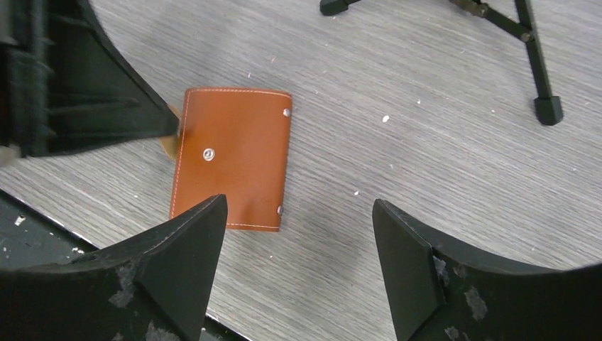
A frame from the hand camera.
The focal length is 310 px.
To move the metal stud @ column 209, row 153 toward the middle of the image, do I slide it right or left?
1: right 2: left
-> 1: right
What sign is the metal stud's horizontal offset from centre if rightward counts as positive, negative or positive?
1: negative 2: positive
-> 1: negative
